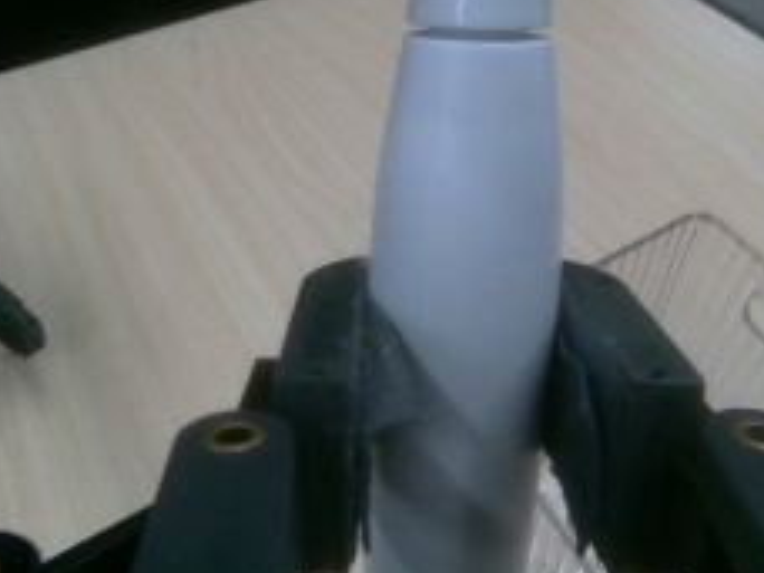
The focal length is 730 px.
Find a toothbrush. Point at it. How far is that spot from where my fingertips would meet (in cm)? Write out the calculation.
Where the fingertips would meet: pixel (444, 323), depth ≈ 11.2 cm
Toothbrush: pixel (467, 252), depth ≈ 8.5 cm
Ahead = object depth - fingertip depth = 8.5 - 11.2 = -2.7 cm
Right of the fingertips ≈ 0.1 cm
Down from the fingertips ≈ -1.0 cm
Straight-line distance = sqrt(ahead^2 + right^2 + down^2) = sqrt((-2.7)^2 + 0.1^2 + (-1.0)^2) = 2.9 cm
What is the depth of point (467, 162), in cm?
8.3
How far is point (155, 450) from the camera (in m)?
0.30
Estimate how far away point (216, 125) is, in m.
0.44
